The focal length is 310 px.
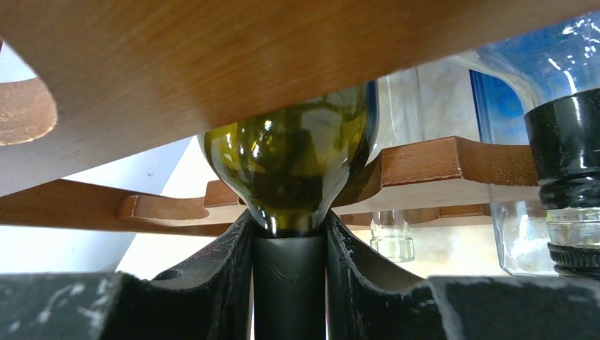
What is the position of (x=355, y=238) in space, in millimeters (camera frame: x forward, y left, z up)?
(103, -19, -22)

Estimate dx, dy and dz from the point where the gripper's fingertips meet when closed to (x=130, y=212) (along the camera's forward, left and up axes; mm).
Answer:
(56, 110, -6)

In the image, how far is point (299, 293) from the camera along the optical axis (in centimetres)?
10.6

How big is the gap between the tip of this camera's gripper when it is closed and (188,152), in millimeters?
328

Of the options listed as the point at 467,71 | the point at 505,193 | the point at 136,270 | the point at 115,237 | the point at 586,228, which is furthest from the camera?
the point at 115,237

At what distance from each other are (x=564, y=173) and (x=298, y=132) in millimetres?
76

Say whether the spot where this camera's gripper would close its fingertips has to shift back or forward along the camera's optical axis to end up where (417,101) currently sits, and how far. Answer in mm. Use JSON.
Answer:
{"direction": "forward", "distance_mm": 105}

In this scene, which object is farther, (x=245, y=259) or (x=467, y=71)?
(x=467, y=71)

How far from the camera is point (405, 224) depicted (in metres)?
0.231

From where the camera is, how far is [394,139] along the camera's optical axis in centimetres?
22.7

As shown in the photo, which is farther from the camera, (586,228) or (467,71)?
(467,71)

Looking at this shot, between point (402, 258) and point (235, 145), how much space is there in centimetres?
17.0

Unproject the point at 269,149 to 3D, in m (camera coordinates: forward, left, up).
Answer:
(0.094, 0.010, 0.007)

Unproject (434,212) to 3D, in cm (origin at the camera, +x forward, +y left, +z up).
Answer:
(21.3, -9.4, -2.8)

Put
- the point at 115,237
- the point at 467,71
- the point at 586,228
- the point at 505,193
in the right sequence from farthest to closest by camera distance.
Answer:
the point at 115,237
the point at 467,71
the point at 505,193
the point at 586,228

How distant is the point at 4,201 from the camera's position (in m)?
0.157

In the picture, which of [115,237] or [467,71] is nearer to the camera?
[467,71]

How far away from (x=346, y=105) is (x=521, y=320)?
76 mm

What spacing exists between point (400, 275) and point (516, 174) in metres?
0.068

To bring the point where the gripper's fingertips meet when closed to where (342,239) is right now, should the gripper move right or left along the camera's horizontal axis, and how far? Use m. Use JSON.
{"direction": "right", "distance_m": 0.018}

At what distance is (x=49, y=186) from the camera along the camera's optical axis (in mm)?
174

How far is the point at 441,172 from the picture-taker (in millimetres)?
104

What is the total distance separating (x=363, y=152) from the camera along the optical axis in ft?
0.366

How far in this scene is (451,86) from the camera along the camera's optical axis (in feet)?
0.823

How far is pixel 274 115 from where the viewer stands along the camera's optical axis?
9.0 cm

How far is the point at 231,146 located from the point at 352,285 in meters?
0.054
